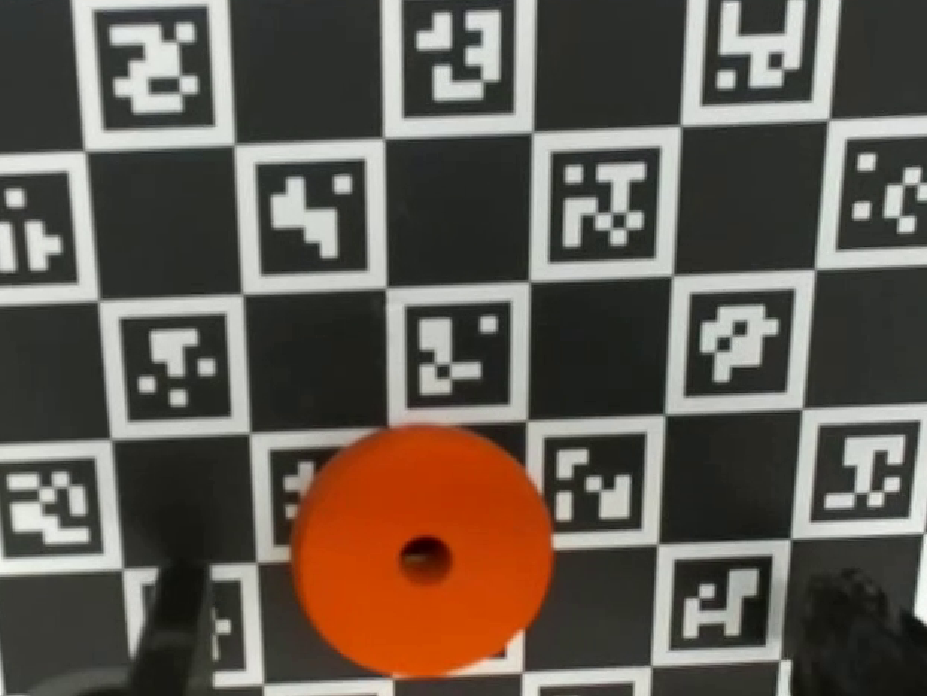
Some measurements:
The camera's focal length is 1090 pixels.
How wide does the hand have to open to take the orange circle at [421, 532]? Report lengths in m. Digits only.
0.04
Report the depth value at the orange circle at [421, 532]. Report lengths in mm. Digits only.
150
